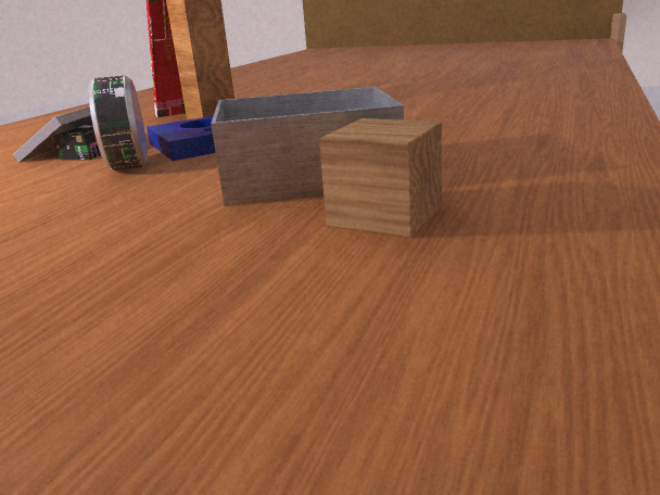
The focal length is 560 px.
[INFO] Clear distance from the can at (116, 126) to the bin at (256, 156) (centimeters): 7.5
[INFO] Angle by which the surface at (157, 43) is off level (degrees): 65
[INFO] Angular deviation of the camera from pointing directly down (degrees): 66
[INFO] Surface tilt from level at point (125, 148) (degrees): 68
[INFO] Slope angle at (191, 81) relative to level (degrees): 89
